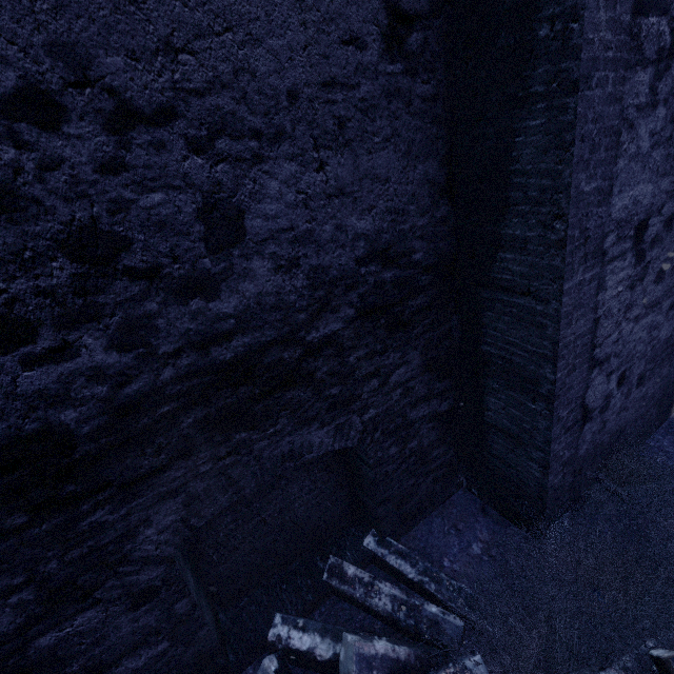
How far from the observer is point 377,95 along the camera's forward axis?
189cm

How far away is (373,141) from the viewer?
6.39ft

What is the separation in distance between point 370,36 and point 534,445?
290cm

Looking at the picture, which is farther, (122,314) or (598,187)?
(598,187)

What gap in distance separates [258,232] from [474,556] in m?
3.15

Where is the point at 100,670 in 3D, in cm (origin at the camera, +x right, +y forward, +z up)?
(-130, 186, -184)

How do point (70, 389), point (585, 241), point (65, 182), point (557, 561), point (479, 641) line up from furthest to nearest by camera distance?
point (557, 561)
point (479, 641)
point (585, 241)
point (70, 389)
point (65, 182)

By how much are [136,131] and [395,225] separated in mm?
1456

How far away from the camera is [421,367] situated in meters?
2.71

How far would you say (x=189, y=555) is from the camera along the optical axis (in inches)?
96.3

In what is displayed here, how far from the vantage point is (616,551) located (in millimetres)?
2559

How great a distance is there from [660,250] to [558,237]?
4.68 ft

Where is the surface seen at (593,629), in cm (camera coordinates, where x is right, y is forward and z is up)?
(156, 205, -178)

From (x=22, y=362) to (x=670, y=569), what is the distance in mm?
4015

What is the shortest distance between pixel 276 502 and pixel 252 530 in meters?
0.27

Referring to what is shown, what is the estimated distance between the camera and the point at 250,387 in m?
1.92

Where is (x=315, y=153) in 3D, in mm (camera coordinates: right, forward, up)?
(-114, 1776, 969)

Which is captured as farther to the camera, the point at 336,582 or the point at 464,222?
the point at 336,582

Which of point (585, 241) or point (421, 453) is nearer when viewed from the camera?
point (585, 241)

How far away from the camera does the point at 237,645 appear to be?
8.21 feet

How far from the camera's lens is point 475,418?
307 cm

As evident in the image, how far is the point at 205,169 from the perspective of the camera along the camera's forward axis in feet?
4.98

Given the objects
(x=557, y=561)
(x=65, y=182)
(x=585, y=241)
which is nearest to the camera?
(x=65, y=182)
